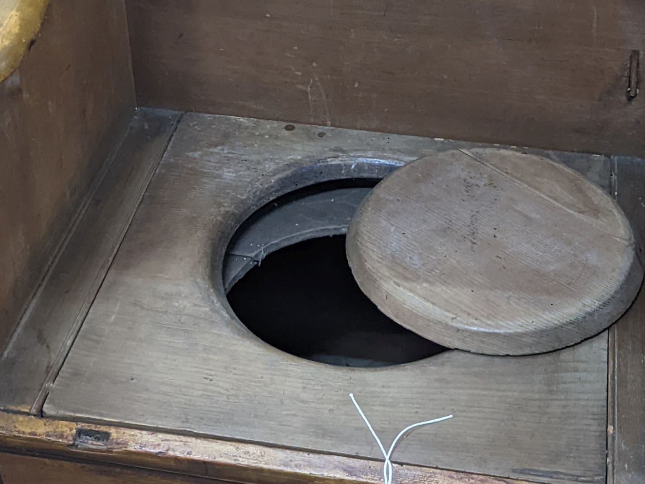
The depth of the round wooden lid cover at (496, 251) is 1.3 m.
